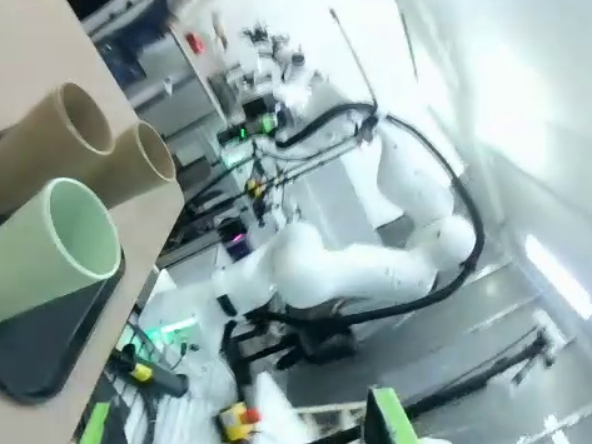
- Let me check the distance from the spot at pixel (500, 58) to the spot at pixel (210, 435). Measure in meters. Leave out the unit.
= 2.82
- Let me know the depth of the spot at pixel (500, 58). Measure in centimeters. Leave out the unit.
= 269
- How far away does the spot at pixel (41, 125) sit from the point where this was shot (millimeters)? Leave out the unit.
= 365
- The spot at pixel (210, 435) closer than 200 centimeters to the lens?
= Yes
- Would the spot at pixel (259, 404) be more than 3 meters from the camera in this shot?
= No
